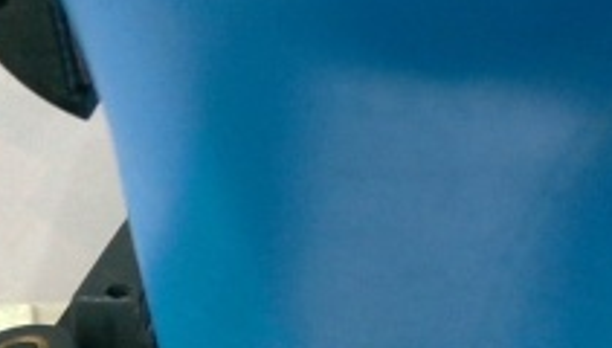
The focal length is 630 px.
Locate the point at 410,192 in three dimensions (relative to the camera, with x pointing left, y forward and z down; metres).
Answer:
(-0.007, 0.045, 0.001)

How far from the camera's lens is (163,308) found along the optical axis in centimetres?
6.1

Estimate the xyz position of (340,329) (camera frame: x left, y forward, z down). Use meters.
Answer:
(-0.003, 0.054, 0.013)

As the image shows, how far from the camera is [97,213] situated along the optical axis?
1.23m

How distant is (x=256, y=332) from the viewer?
56 mm

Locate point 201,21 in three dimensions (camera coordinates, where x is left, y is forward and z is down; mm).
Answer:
(7, 39, -9)

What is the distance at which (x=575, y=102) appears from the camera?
4.0cm

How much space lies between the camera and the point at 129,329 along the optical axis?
2.96 inches

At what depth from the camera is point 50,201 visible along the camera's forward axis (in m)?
1.24

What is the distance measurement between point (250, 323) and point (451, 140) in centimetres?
2.5

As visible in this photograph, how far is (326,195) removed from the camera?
4.5 centimetres

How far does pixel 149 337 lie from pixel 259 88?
4.6 centimetres

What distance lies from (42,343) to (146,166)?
3.4 cm

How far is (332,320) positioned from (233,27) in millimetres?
26

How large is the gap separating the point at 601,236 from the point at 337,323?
0.02 m

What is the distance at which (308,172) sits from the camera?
44 mm

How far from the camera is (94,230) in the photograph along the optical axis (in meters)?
1.20
